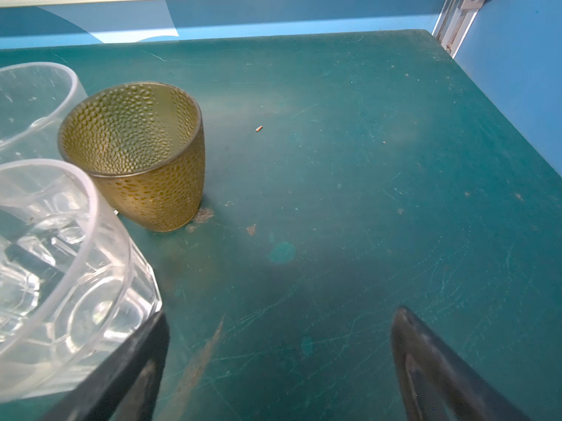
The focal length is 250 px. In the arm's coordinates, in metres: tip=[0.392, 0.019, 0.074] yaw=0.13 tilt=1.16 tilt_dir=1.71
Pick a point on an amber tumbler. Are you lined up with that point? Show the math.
Amber tumbler: at (131, 136)
Where the gripper would land if it went straight down: (274, 351)
Offset right in the image ≈ -0.097 m
Offset up in the image ≈ 0.112 m
Image right, in the arm's axes = (cos(yaw), sin(yaw)) = (cos(0.13), sin(0.13)) = (0.992, 0.130)
Image up, in the arm's axes = (-sin(yaw), cos(yaw)) = (-0.130, 0.992)
Move = offset right × image right + offset up × image up = -0.097 × (0.992, 0.130) + 0.112 × (-0.130, 0.992) = (-0.111, 0.098) m
New position = tip + move = (0.392, 0.019) + (-0.111, 0.098) = (0.281, 0.117) m
Distance to move = √((-0.111)² + 0.098²) = 0.148 m
Lined up (within 0.02 m)? 0.148 ≥ 0.02, so no
